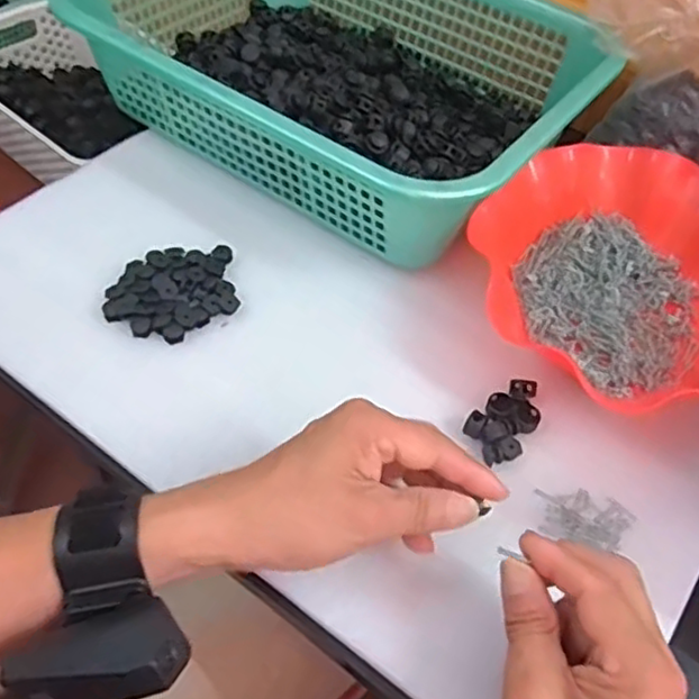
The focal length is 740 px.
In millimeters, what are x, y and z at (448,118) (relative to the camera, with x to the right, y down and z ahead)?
(84, -194, 611)

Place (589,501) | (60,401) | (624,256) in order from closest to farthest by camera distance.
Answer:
1. (589,501)
2. (60,401)
3. (624,256)

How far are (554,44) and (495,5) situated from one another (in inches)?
2.58

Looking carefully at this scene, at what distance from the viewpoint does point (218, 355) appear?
484mm

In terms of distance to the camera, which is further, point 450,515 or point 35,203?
point 35,203

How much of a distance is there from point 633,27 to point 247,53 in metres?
0.313

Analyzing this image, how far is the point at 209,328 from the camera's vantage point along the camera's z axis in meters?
0.492

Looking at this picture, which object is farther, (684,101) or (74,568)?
(684,101)

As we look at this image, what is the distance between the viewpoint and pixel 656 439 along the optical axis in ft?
1.477

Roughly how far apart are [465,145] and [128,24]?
0.304 meters

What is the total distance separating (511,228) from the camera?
1.699 feet

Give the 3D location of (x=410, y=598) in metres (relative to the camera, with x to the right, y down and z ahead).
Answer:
(0.033, 0.133, 0.396)

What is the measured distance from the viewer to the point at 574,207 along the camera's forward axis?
542mm

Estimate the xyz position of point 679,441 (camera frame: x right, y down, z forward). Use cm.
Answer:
(20.6, 5.7, 45.0)

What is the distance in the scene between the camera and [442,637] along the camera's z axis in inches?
15.17

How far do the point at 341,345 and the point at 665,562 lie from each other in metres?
0.234

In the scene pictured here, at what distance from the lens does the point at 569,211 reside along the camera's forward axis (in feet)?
1.773

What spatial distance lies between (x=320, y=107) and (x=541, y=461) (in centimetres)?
29.6

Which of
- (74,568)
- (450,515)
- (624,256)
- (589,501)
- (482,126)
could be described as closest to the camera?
(74,568)

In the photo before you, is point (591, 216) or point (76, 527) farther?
point (591, 216)

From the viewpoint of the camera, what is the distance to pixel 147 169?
57.6 cm

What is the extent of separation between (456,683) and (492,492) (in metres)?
0.099

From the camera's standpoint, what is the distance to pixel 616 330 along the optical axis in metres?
0.496
